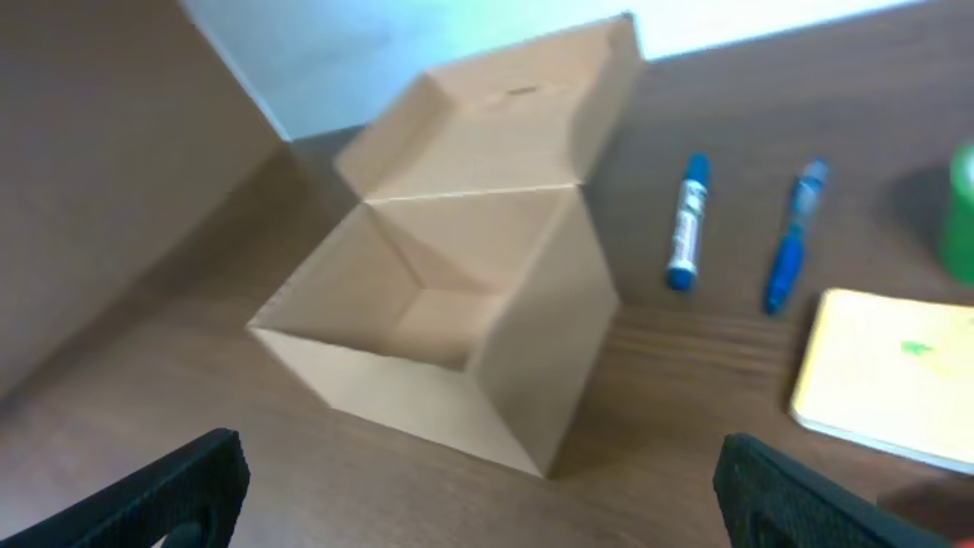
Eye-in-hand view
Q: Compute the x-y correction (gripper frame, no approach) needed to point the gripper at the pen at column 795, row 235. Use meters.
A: 0.193 to the right, 0.034 down
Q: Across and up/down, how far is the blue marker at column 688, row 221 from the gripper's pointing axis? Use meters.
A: 0.144 to the right, 0.040 down
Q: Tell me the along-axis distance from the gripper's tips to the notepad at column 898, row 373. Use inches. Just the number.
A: 4.5
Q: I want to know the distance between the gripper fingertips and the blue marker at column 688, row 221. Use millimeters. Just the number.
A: 301
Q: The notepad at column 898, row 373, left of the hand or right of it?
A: right
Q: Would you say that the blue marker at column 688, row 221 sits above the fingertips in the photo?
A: yes
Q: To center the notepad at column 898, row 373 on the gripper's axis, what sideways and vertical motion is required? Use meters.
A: 0.190 to the right, 0.064 down
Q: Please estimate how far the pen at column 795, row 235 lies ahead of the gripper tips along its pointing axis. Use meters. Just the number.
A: 0.216
